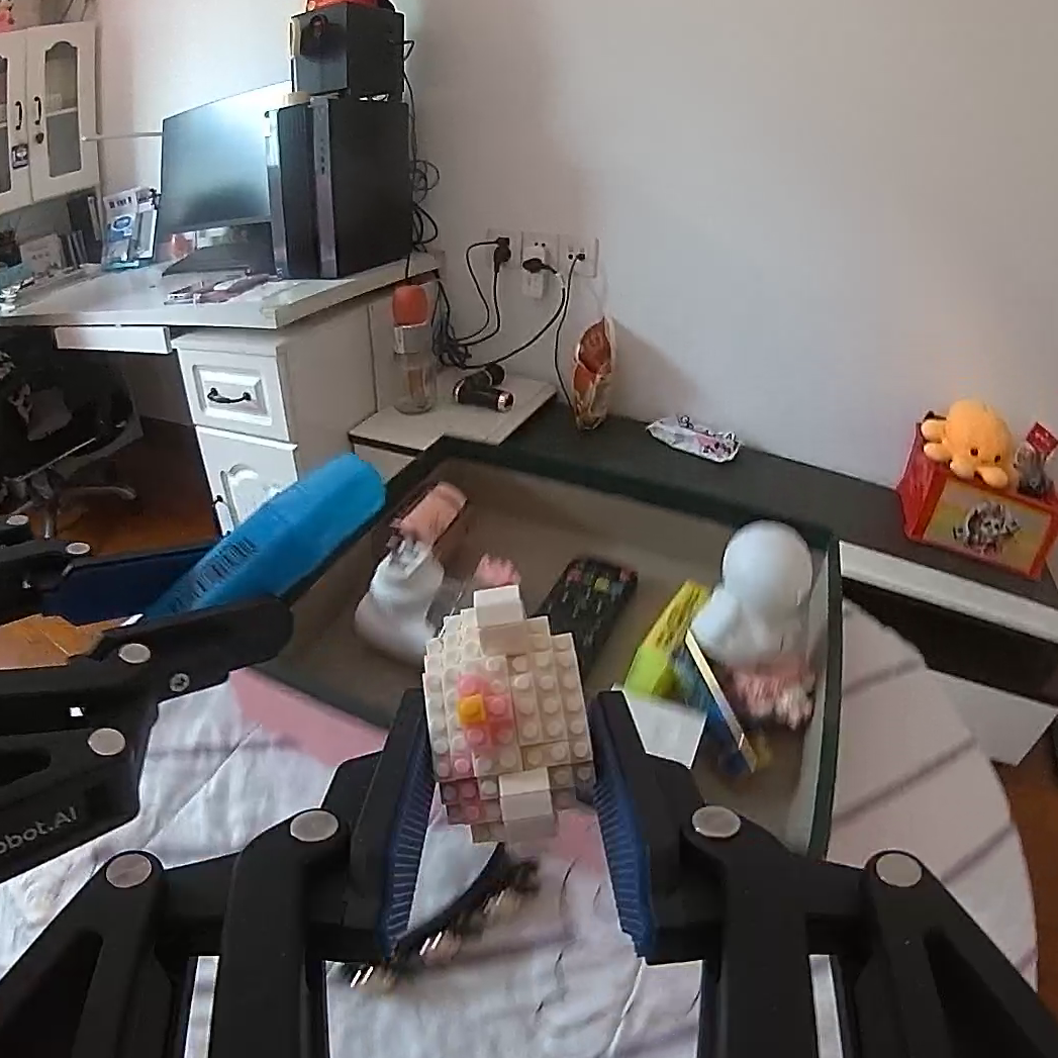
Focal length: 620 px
In pixel coordinates, is x of the yellow plush octopus minus x of the brick-built toy positive or negative?
Positive
Imagine looking back at the camera from the far side of the scene. Would the brick-built toy be on your left or right compared to the yellow plush octopus?
Right
If a robot planned a grasp for the yellow plush octopus assuming it was the size of the brick-built toy, would it underestimate or overestimate the object's width?
Underestimate
If a ripple spread out evenly in all directions from the camera, which object would it pass second, the brick-built toy or the yellow plush octopus?
The yellow plush octopus
If this photo were converted to a disparity image with closer points shown lighter, which would be darker, the brick-built toy or the yellow plush octopus?
The yellow plush octopus
If a sorter got both items wrong, which would it have put in the 'small' bin: the brick-built toy or the yellow plush octopus?
The yellow plush octopus
